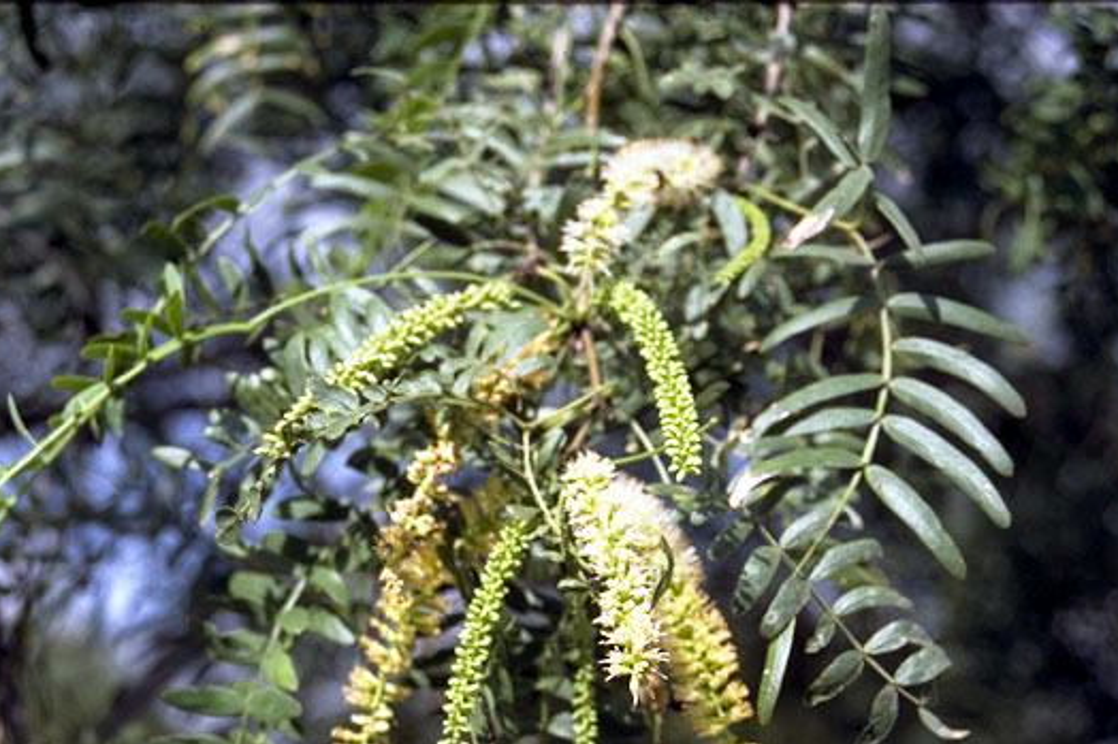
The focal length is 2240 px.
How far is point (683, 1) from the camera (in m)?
0.66
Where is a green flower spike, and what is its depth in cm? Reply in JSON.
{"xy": [478, 647], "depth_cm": 44.5}
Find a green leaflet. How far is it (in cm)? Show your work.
Pixel: (948, 465)
Opposite edges: (886, 416), (1008, 514)
Size in pixels = sqrt((1008 - 886)^2 + (514 - 416)^2) = 156 px
Actual size ≈ 3.4 cm
Depth = focal length * actual size / size in pixels = 2240 * 3.4 / 156 = 48.8 cm
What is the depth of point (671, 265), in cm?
54.2
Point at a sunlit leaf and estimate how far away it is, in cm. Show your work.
Pixel: (963, 369)
Opposite edges: (903, 337), (1023, 401)
Size in pixels = sqrt((1023 - 903)^2 + (401 - 337)^2) = 136 px
Actual size ≈ 3.1 cm
Depth = focal length * actual size / size in pixels = 2240 * 3.1 / 136 = 51.1 cm
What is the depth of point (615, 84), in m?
0.64
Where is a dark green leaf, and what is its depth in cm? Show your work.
Pixel: (954, 316)
Opposite edges: (888, 299), (1027, 335)
Size in pixels = sqrt((1027 - 888)^2 + (335 - 299)^2) = 144 px
Actual size ≈ 3.3 cm
Depth = focal length * actual size / size in pixels = 2240 * 3.3 / 144 = 51.3 cm
